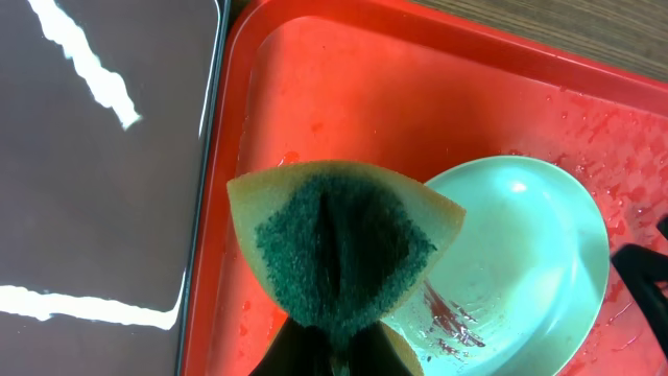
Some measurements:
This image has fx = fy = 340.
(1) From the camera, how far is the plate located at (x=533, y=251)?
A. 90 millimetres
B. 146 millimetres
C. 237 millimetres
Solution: C
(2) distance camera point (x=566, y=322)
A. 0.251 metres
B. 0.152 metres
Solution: A
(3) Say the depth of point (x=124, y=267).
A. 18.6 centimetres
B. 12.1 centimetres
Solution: A
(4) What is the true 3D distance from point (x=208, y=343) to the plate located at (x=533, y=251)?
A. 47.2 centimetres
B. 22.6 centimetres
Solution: B
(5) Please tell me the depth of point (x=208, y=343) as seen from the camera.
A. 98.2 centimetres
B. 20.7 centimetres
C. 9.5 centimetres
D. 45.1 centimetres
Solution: B
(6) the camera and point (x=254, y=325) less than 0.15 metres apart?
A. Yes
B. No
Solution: B
